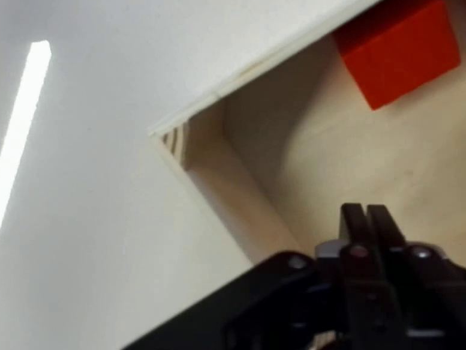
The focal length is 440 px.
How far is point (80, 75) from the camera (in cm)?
21.8
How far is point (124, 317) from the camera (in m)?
0.275
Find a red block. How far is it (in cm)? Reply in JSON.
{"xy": [397, 45], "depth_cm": 16.0}
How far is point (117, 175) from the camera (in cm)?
23.7
